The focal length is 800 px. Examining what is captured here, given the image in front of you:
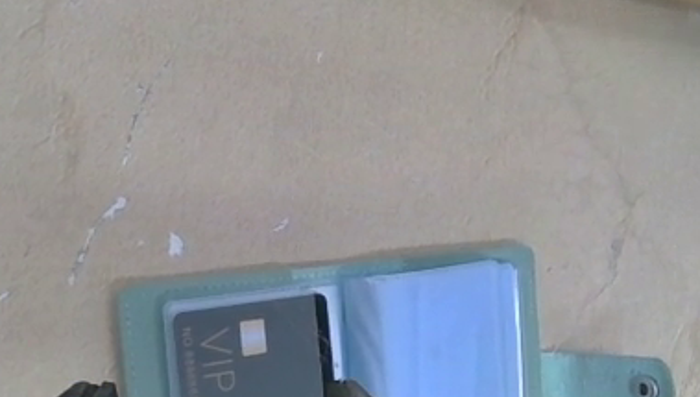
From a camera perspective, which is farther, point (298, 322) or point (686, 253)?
point (686, 253)

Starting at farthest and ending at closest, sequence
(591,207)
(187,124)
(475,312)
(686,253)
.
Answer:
(686,253)
(591,207)
(475,312)
(187,124)

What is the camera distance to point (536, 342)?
305 mm

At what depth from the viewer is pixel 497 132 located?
12.19 inches

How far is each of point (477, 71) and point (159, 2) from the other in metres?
0.122

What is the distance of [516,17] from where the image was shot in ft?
1.043

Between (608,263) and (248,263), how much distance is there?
159 mm

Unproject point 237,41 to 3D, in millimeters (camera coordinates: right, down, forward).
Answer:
(-37, -50, 258)

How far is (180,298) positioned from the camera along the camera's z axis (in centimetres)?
23.7

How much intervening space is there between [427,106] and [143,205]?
0.367 feet

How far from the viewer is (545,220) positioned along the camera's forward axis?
31.9 centimetres

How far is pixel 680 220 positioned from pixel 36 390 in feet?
0.899

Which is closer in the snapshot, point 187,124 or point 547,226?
point 187,124

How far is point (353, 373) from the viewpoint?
0.263 m

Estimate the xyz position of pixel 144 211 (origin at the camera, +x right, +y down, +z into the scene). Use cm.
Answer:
(-6.3, 0.4, 23.8)

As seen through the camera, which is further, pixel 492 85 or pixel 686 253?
pixel 686 253

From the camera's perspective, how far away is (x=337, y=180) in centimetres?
27.3

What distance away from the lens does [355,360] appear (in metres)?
0.263

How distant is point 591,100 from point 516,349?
108 millimetres

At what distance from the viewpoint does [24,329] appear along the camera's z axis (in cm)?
21.8

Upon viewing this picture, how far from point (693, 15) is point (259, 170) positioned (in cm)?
22.0

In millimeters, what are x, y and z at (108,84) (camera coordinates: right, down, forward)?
(-73, -34, 236)

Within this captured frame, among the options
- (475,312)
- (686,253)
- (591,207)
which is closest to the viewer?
(475,312)
